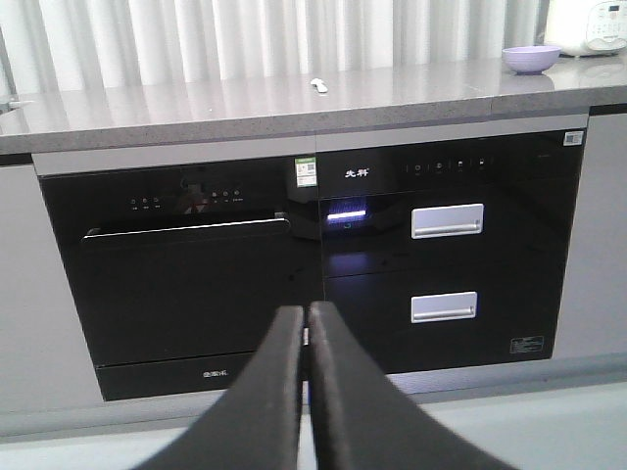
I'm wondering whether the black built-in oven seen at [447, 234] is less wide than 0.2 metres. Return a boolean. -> False
